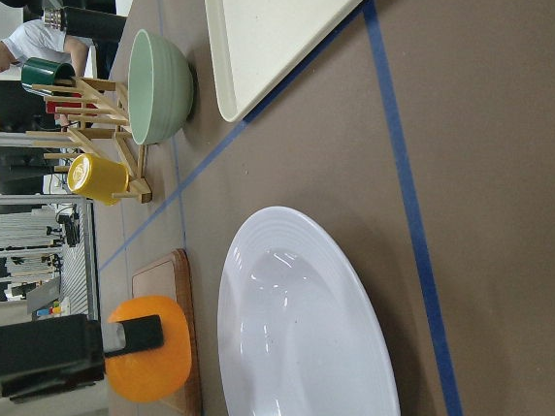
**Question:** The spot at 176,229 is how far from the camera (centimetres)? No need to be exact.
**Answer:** It's roughly 62 centimetres from the lens.

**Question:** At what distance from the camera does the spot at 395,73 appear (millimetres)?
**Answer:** Roughly 249 millimetres from the viewpoint.

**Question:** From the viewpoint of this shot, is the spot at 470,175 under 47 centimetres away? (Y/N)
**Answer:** Y.

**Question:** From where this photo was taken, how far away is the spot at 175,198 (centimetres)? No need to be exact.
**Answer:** About 62 centimetres from the camera.

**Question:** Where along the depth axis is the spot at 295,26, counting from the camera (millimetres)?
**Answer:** 329 millimetres, roughly.

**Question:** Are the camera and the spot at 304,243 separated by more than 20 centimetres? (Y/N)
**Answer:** Y.

